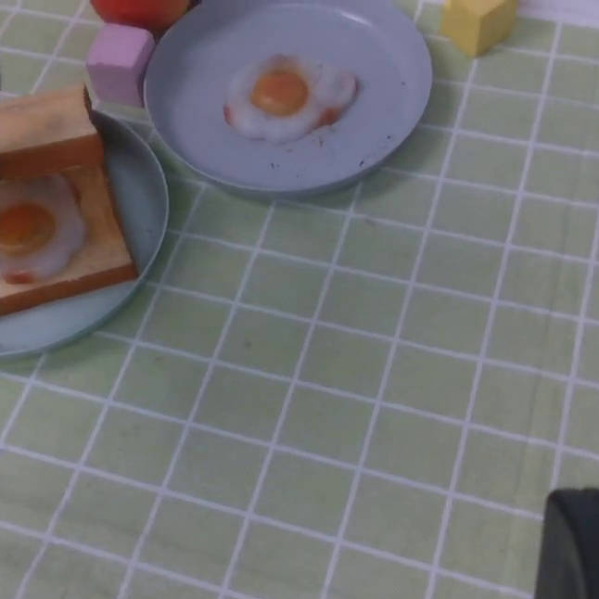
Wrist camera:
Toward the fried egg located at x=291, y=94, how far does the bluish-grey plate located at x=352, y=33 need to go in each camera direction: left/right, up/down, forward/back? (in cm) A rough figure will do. left by 4, then down by 5, then back by 4
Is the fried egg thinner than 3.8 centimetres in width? Nope
